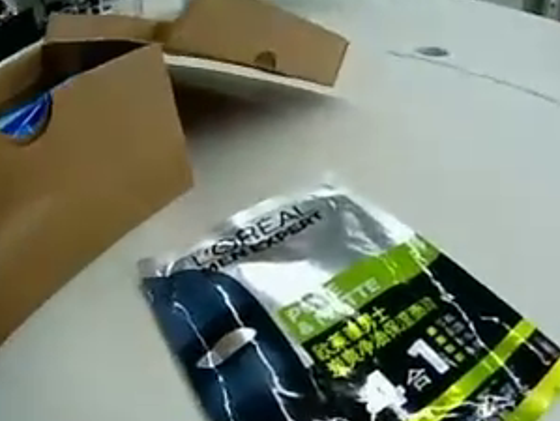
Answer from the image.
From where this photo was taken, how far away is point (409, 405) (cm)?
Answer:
Point (409, 405) sits about 11.6 centimetres away.
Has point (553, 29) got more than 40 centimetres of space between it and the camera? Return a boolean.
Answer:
True
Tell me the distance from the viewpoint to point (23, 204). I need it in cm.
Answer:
It's roughly 16.0 centimetres from the lens.
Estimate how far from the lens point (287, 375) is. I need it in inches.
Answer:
It's 5.2 inches away.
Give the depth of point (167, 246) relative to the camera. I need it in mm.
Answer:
200 millimetres.
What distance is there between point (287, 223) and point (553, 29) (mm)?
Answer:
It comes to 771 millimetres.
